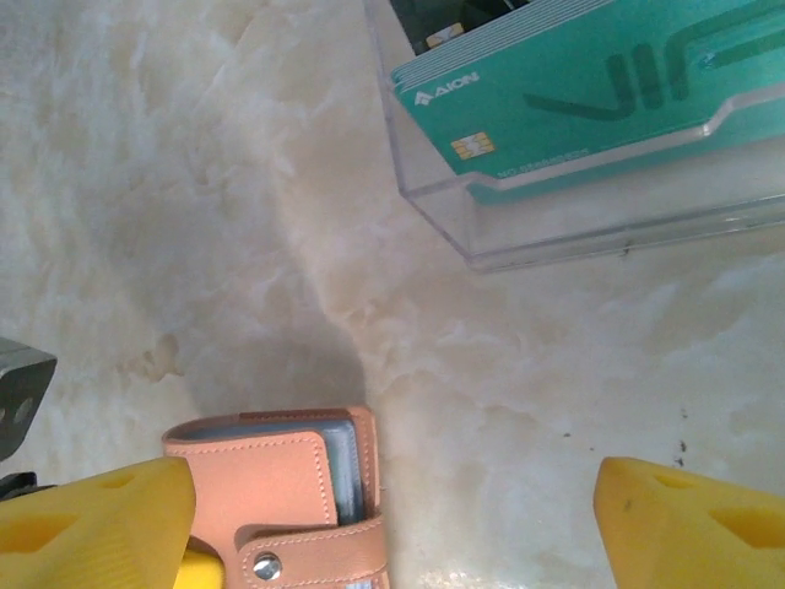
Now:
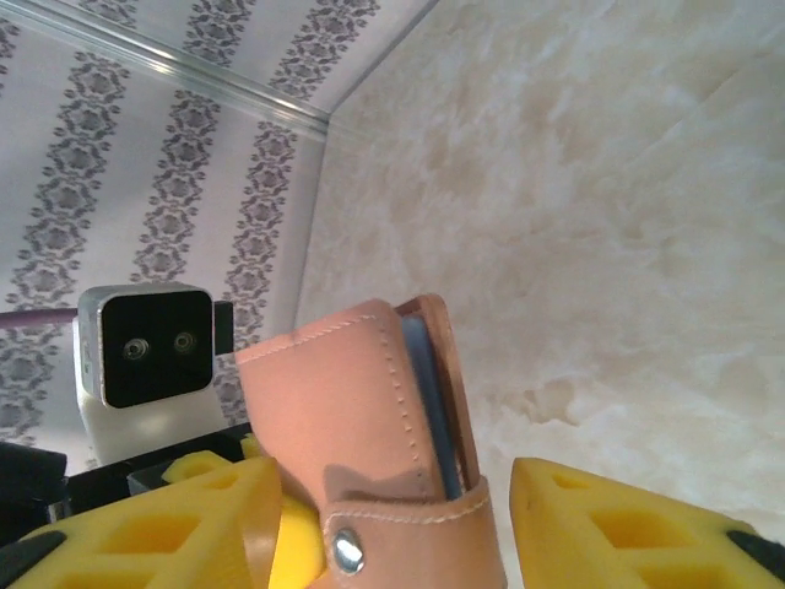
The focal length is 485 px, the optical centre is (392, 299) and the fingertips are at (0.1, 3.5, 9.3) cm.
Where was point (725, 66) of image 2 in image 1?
[245, 14]
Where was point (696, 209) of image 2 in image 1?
[238, 151]
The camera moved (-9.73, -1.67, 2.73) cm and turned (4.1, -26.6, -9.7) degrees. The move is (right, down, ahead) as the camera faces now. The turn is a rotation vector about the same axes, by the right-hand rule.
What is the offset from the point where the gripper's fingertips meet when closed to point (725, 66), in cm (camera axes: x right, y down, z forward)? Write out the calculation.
In image 1: (245, 14)
Lens distortion: small
Corrected for the turn = (245, 14) rotated by (-4.1, 26.6, 9.7) degrees = (521, 60)
Disparity in x = 521 - 725 = -204 px
Pixels from centre = 521 - 392 = 129 px
Depth = (focal length * move right - pixels from centre * move ahead) / disparity = (485 * (-9.73) - 129 * 2.73) / (-204) = (-4719.05 - 352.17) / (-204) = -5071.22 / (-204) = 24.9 cm
Right of the camera ~ 17.4 cm
Down from the camera ~ -12.1 cm
Offset = (right, down, depth) - fingertips = (17.4, -12.1, 24.9) - (0.1, 3.5, 9.3) = (17.3, -15.6, 15.6) cm
Would the fingertips close on that exact spot? no
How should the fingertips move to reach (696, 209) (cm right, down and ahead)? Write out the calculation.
In image 1: (238, 151)
Lens distortion: small
Corrected for the turn = (238, 151) rotated by (-4.1, 26.6, 9.7) degrees = (491, 188)
Disparity in x = 491 - 696 = -205 px
Pixels from centre = 491 - 392 = 99 px
Depth = (focal length * move right - pixels from centre * move ahead) / disparity = (485 * (-9.73) - 99 * 2.73) / (-205) = (-4719.05 - 270.27) / (-205) = -4989.32 / (-205) = 24.3 cm
Right of the camera ~ 15.4 cm
Down from the camera ~ -4.6 cm
Offset = (right, down, depth) - fingertips = (15.4, -4.6, 24.3) - (0.1, 3.5, 9.3) = (15.3, -8.1, 15.0) cm
Would the fingertips close on that exact spot? no
